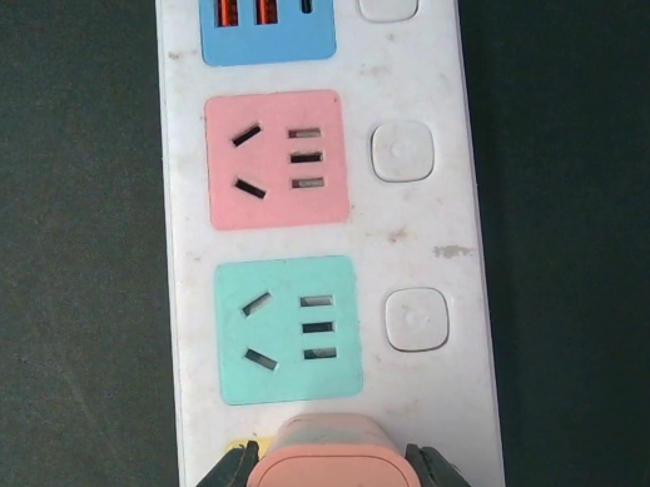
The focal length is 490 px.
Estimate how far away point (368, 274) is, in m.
0.120
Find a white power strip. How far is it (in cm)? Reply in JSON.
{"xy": [350, 172], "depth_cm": 12.2}
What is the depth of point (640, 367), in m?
0.147
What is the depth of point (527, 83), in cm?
15.2
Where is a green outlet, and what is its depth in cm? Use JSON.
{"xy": [288, 322], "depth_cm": 12.0}
